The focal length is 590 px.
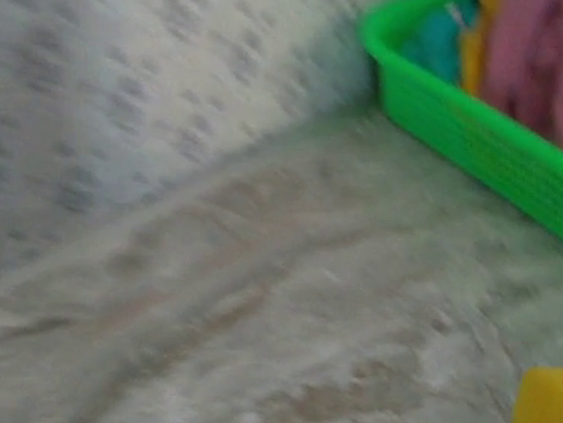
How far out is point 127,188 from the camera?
0.515m

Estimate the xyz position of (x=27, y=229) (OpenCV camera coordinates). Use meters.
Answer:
(-0.210, 0.015, 0.470)

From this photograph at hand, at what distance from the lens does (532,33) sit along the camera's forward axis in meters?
0.519

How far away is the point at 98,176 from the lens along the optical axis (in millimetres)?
485

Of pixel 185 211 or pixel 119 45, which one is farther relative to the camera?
pixel 185 211

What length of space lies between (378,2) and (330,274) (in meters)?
0.276

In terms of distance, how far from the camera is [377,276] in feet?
1.575

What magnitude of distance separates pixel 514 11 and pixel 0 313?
495mm

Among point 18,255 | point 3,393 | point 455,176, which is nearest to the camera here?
point 3,393

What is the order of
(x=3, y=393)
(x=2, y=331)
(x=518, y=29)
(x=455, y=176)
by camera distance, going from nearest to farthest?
(x=3, y=393), (x=2, y=331), (x=518, y=29), (x=455, y=176)

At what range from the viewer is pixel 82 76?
41.3 centimetres

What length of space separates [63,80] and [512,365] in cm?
37.6

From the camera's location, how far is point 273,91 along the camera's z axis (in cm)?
55.7

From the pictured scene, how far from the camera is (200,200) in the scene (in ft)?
1.722

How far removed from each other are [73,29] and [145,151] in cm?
13.7

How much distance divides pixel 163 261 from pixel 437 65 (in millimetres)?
314

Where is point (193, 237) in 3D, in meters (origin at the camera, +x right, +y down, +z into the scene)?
(-0.075, 0.021, 0.496)

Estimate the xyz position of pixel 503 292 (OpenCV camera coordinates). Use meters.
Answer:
(0.168, 0.062, 0.476)

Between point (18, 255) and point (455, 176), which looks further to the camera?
point (455, 176)

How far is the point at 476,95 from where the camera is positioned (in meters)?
0.521

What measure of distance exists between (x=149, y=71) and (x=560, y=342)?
1.194 ft

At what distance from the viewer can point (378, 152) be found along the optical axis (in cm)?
57.6
